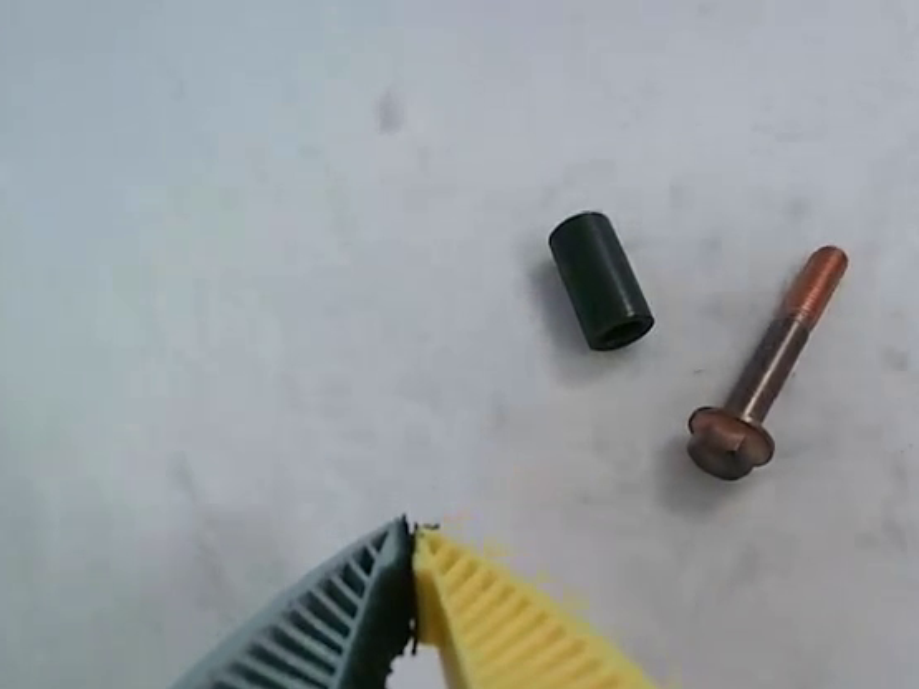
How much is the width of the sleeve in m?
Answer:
0.018
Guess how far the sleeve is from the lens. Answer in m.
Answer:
0.194
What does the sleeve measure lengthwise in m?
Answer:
0.038
